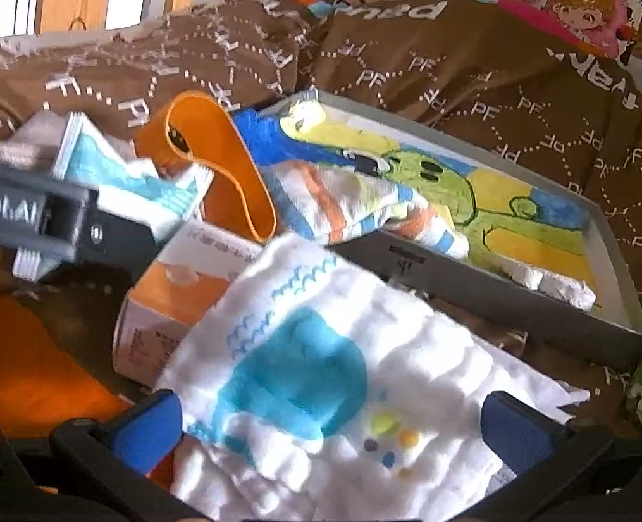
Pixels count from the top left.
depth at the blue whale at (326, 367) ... 16 centimeters
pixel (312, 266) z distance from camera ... 18 centimeters
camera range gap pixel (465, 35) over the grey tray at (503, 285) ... 33 centimeters
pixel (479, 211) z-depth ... 44 centimeters
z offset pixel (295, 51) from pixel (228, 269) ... 38 centimeters
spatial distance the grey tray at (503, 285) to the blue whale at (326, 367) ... 17 centimeters
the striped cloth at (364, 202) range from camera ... 28 centimeters
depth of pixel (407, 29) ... 63 centimeters
